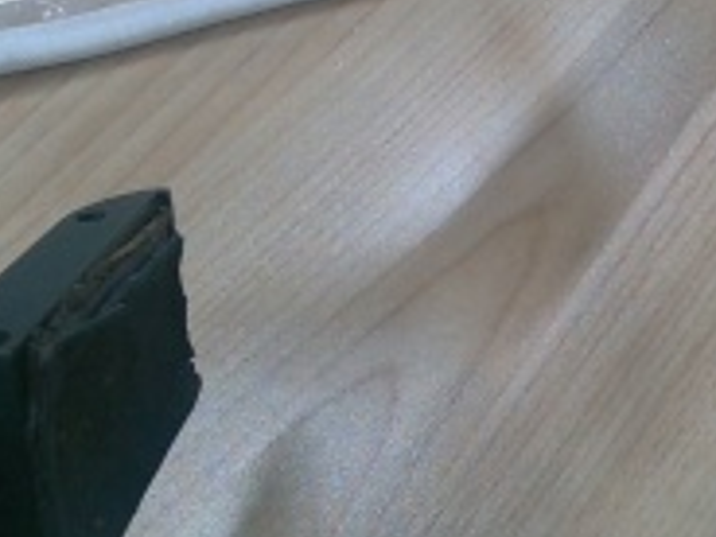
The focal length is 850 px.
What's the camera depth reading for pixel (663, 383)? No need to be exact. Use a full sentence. The distance between the camera and pixel (663, 383) comes out to 5 inches.
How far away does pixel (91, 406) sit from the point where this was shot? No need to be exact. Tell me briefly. Pixel (91, 406) appears at a camera distance of 3 inches.
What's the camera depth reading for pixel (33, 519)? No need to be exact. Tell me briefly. The z-distance from the camera to pixel (33, 519) is 3 inches.
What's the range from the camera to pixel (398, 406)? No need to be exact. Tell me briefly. Pixel (398, 406) is at a depth of 5 inches.
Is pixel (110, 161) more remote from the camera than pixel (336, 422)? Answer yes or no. Yes
